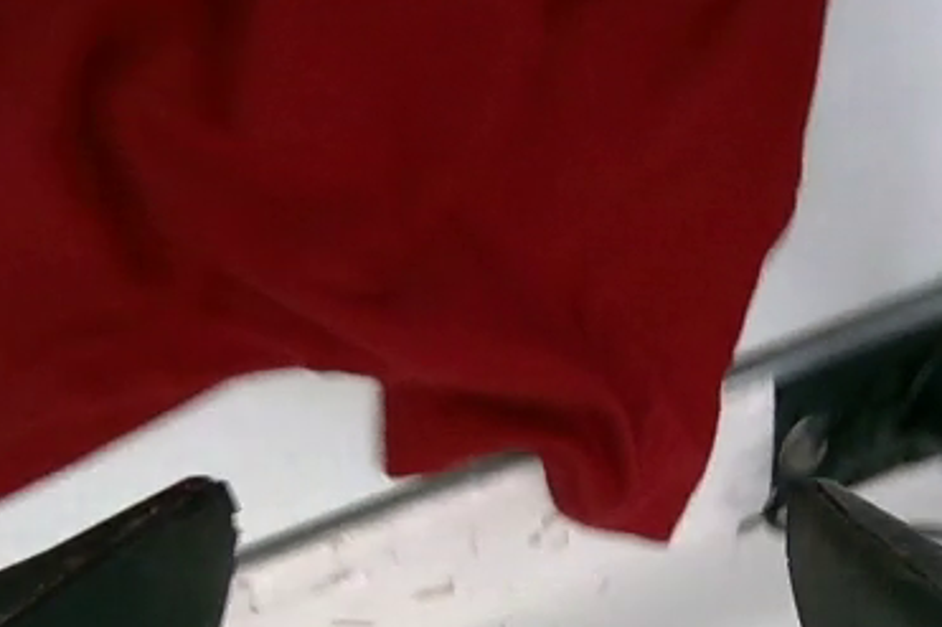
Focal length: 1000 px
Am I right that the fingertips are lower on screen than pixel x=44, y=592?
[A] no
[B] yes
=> A
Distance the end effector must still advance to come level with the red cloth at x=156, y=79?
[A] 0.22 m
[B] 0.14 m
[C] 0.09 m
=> B
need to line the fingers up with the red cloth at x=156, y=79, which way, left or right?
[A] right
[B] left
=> B
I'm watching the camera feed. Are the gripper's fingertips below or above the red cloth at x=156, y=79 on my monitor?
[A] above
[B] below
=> B
